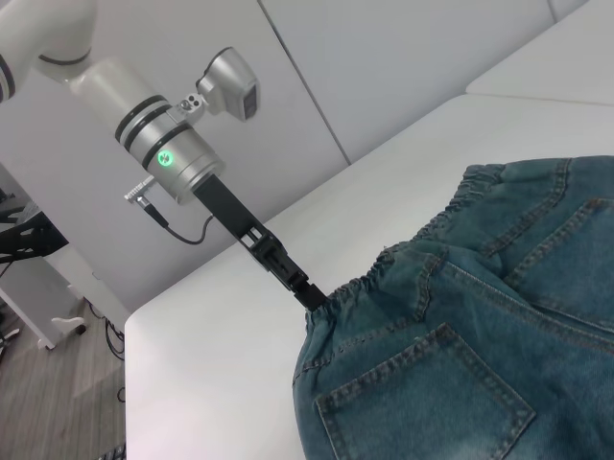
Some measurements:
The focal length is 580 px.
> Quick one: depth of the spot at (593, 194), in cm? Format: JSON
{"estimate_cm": 46.0}
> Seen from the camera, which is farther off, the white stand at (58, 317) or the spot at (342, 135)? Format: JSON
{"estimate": "white stand at (58, 317)"}
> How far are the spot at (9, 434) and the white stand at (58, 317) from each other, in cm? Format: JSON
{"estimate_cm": 91.6}
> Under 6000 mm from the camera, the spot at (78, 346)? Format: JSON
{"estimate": true}
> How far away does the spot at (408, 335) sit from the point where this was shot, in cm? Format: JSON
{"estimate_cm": 44.1}
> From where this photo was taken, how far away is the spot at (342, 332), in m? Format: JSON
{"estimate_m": 0.482}
